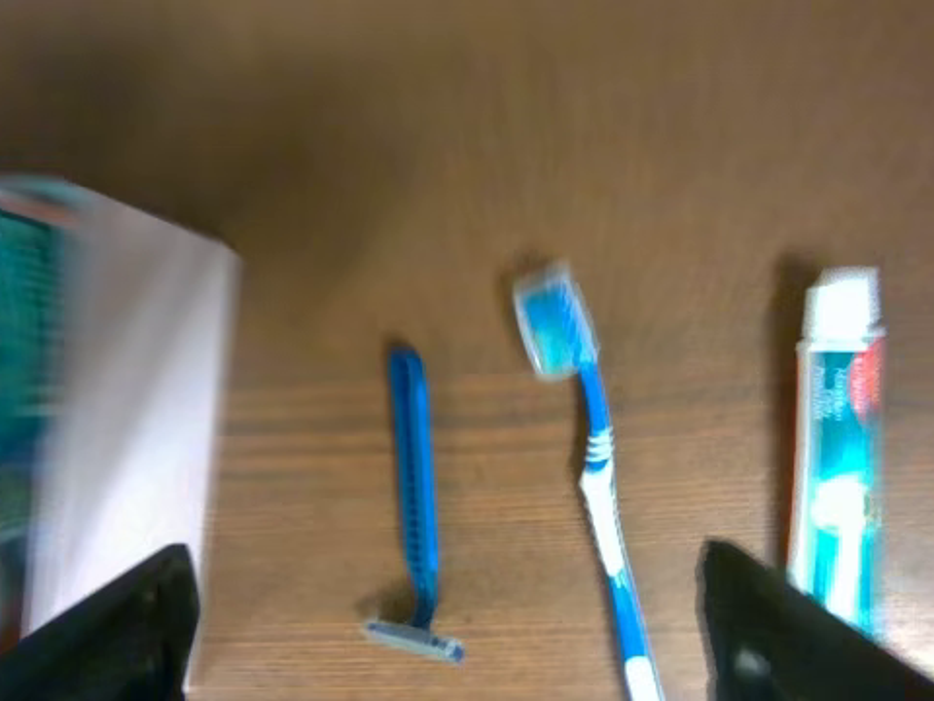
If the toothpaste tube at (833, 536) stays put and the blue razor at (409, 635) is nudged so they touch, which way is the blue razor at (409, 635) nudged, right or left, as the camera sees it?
right

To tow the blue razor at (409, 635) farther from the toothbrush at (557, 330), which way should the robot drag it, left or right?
left

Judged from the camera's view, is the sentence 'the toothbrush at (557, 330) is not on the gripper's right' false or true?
false

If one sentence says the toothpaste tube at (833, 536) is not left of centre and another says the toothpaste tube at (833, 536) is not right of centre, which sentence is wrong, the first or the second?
the second

